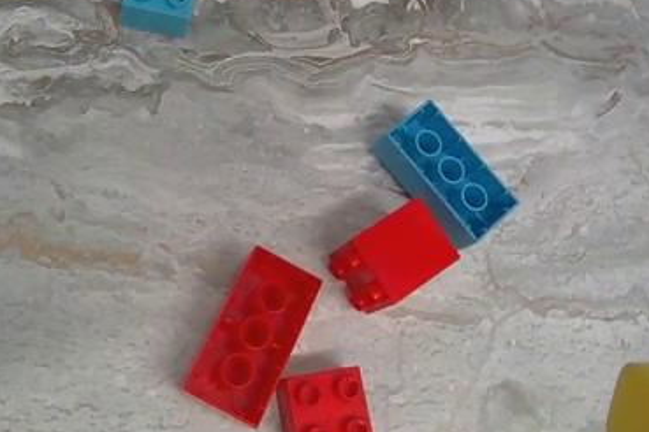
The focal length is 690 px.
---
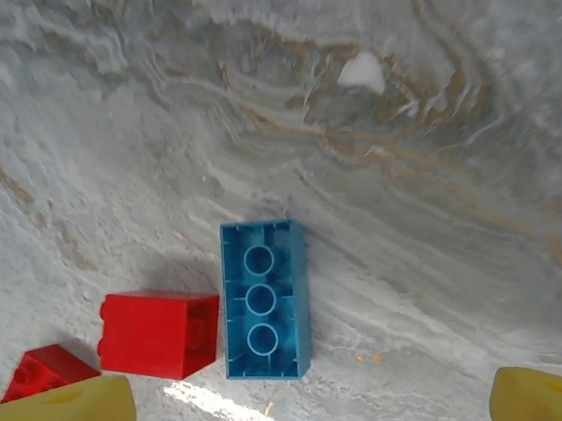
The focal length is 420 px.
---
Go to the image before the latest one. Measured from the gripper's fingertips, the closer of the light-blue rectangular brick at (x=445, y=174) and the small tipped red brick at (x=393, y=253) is the small tipped red brick.
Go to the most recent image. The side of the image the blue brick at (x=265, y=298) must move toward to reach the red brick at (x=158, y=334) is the left.
